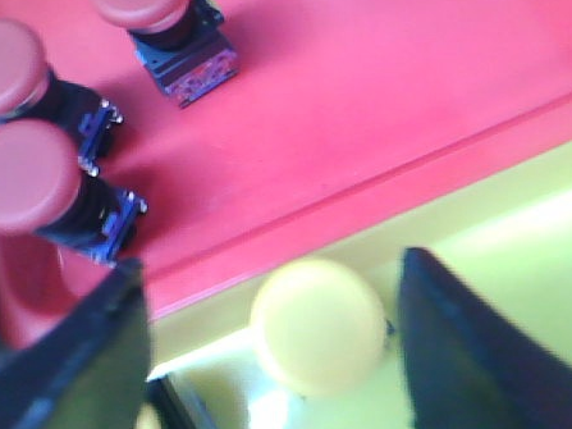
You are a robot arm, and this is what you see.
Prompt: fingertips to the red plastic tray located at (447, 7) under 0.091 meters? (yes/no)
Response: No

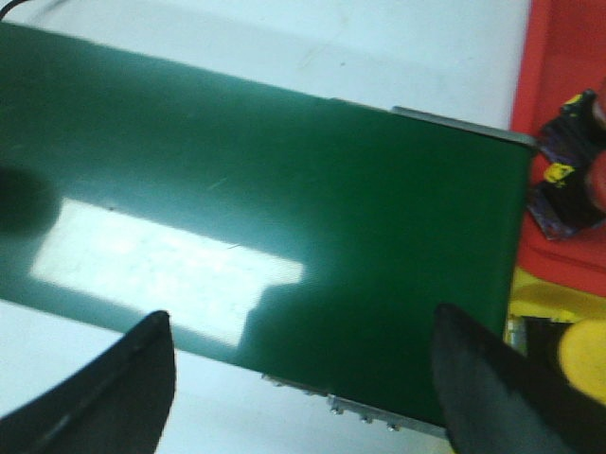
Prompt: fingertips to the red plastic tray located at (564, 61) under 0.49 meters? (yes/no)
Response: Yes

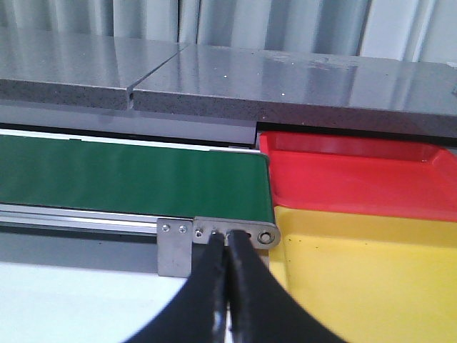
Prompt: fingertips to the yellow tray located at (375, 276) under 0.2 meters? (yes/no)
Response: No

